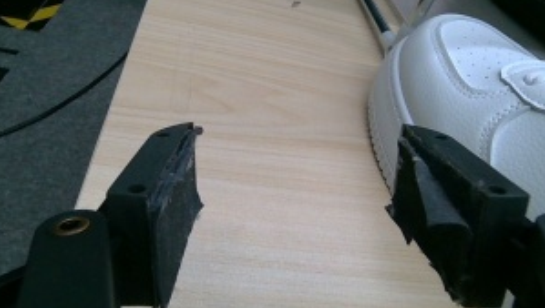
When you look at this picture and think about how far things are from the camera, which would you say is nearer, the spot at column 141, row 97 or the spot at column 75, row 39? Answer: The spot at column 141, row 97.
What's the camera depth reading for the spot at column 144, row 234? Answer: 7.0 cm.
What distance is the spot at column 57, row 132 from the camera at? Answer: 95.5 cm.
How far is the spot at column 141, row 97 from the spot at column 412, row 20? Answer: 18.4 cm.
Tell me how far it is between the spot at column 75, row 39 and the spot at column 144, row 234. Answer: 133.6 cm.
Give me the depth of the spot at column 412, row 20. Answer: 26.4 cm.
